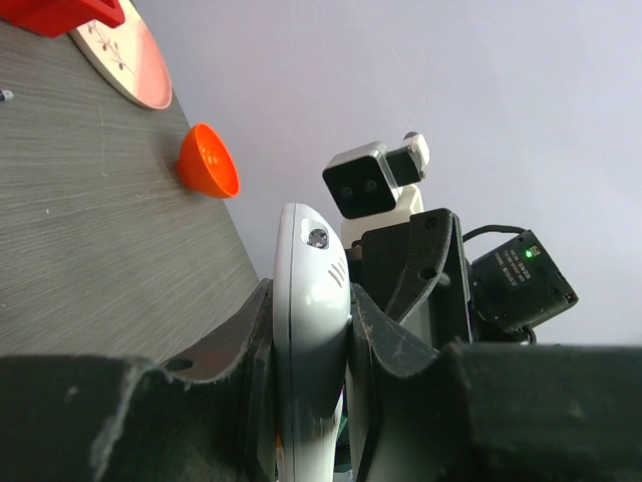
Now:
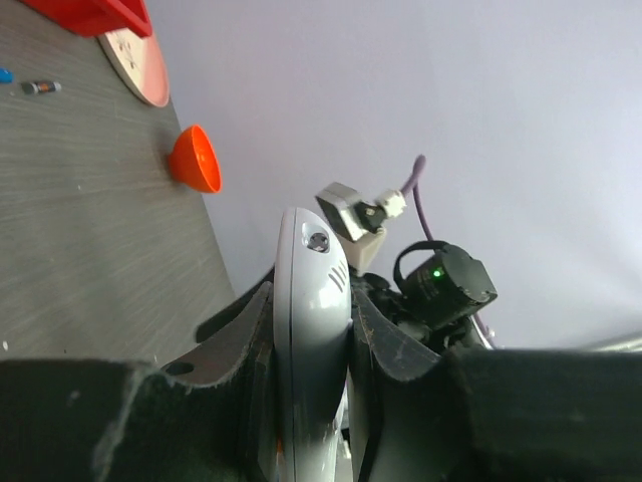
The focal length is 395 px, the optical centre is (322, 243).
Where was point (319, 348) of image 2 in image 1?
moved
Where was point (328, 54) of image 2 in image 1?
[343, 22]
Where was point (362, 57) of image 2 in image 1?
[383, 18]
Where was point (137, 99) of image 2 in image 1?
[132, 104]
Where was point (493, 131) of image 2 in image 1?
[552, 79]
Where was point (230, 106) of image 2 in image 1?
[241, 100]
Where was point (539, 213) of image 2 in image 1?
[623, 172]
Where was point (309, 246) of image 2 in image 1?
moved
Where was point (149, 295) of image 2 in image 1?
[156, 325]
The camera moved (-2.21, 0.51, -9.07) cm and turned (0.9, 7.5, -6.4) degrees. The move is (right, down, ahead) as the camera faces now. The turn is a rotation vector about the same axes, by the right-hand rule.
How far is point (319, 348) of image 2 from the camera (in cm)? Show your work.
Same point in image 1: it moved, so can't triangulate
Estimated depth ≈ 8.7 cm
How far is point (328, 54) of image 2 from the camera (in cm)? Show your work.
Same point in image 1: (343, 22)
Lens distortion: small
With the camera's turn undone = (343, 22) rotated by (-0.9, -7.5, 6.4) degrees = (315, 31)
Shift in y = 31 − 54 = -23 px
Pixels from centre = 31 − 243 = -212 px
Depth = (focal length × move down − pixels from centre × move ahead) ÷ shift = (395 × 0.51 − (-212) × (-9.07)) ÷ (-23) = (201.45 − 1922.84) ÷ (-23) = -1721.39 ÷ (-23) = 74.8 cm
